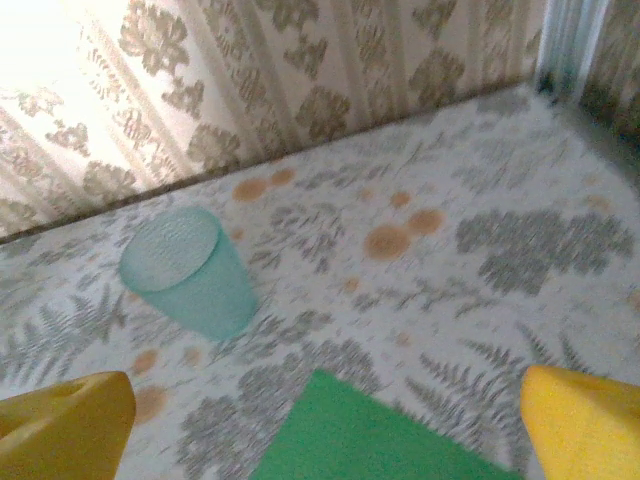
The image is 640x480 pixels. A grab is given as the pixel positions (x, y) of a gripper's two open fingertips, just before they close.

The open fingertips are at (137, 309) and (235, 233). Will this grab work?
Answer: Yes

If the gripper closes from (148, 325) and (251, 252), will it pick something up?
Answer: Yes

